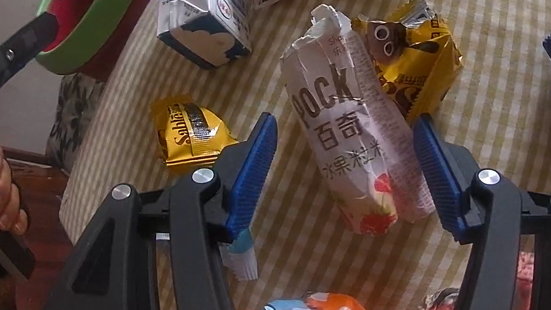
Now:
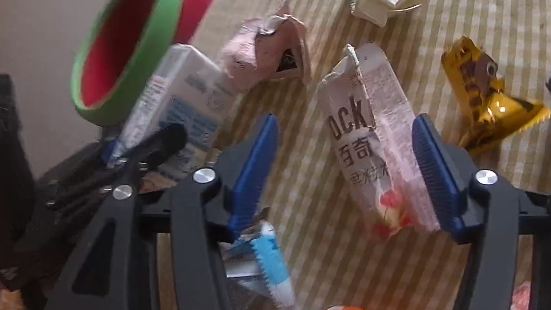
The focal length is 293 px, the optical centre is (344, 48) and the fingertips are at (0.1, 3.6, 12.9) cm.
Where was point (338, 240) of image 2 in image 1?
[302, 223]
